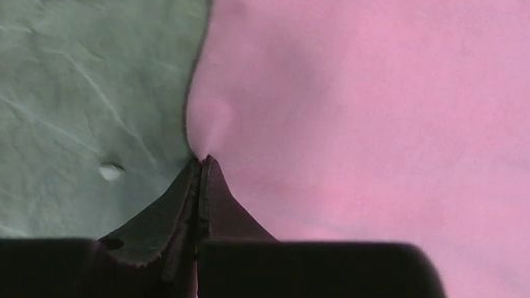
For alignment with the pink cloth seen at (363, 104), is a left correction of the hand required?

no

Along the gripper's pointing direction, how far is the fingertip plane from the pink cloth? In cm, please. Digits only.

1.4

